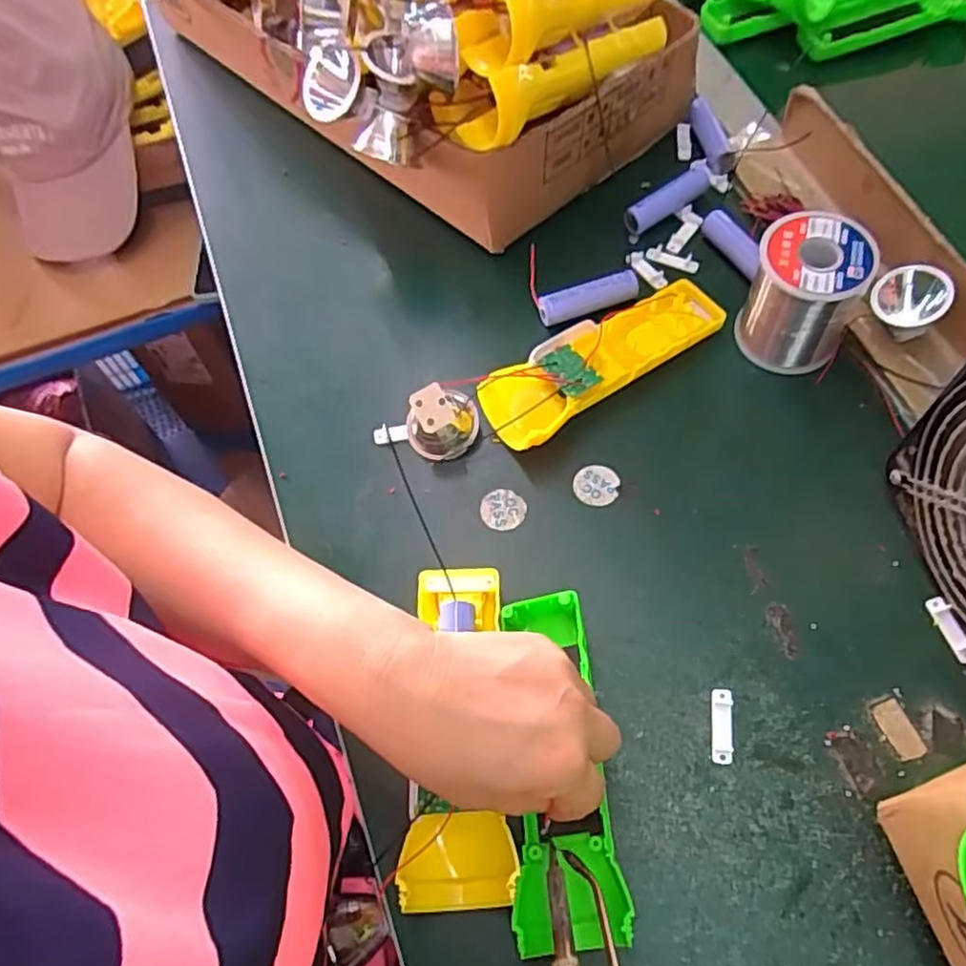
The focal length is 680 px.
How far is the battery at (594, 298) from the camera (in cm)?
44.8
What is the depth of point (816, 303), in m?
0.39
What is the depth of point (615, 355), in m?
0.40
